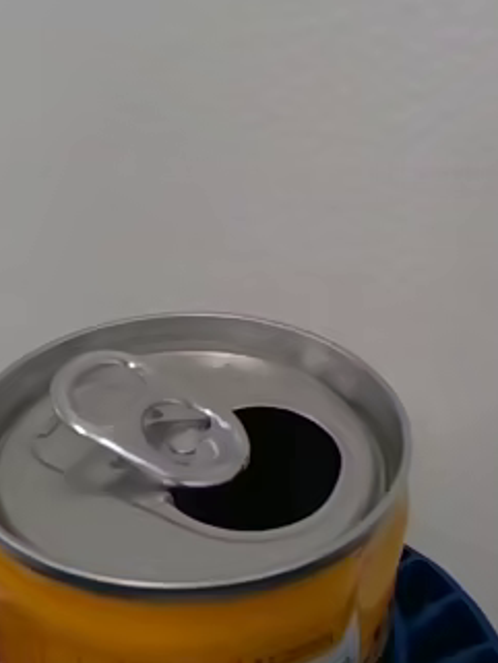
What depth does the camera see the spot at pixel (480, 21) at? Maybe 19.4 centimetres.
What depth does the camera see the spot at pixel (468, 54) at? Maybe 19.8 centimetres.
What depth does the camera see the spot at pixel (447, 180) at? Maybe 21.4 centimetres.
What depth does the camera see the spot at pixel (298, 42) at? Maybe 20.9 centimetres.
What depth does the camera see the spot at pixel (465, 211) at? Maybe 21.7 centimetres.
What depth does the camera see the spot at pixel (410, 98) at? Maybe 20.7 centimetres.
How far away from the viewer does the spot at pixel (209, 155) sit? Depth: 23.1 centimetres.
